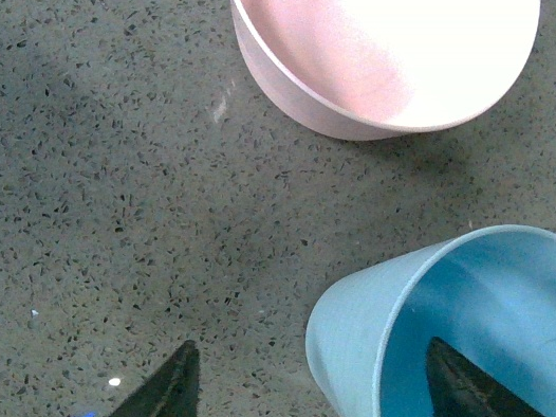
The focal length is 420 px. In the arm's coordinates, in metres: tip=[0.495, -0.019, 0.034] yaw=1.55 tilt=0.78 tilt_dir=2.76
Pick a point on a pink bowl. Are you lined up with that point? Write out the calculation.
Pink bowl: pixel (359, 68)
Where the gripper would land, going straight down: (239, 344)
Offset right in the picture ~ 0.046 m
Offset up in the picture ~ 0.121 m
Picture right, in the arm's axes = (cos(yaw), sin(yaw)) = (cos(1.55), sin(1.55)) = (0.021, 1.000)
Picture up, in the arm's axes = (-sin(yaw), cos(yaw)) = (-1.000, 0.021)
Move = offset right * picture right + offset up * picture up = 0.046 * (0.021, 1.000) + 0.121 * (-1.000, 0.021) = (-0.120, 0.049) m
Goal = tip + move = (0.495, -0.019) + (-0.120, 0.049) = (0.375, 0.030) m
Distance to move = sqrt((-0.120)**2 + 0.049**2) = 0.130 m
Lined up (within 0.02 m)? 0.130 >= 0.02, so no
